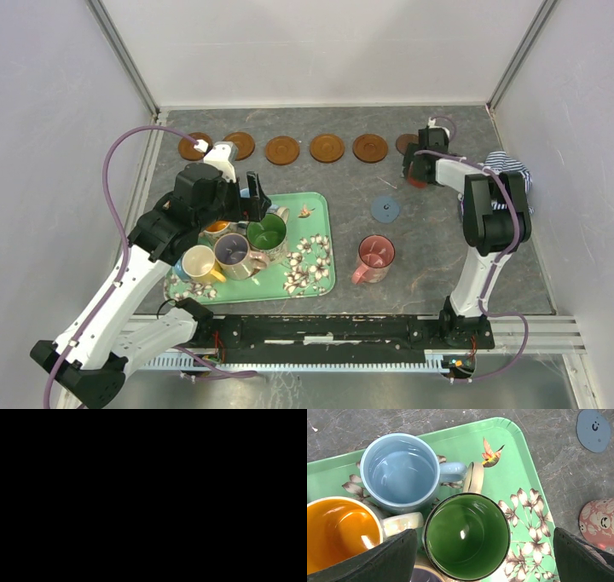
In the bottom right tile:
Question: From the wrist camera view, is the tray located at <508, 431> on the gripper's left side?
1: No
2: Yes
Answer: 1

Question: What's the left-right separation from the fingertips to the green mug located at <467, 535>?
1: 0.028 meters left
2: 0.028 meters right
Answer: 1

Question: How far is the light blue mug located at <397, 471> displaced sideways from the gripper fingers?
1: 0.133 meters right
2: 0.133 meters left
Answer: 2

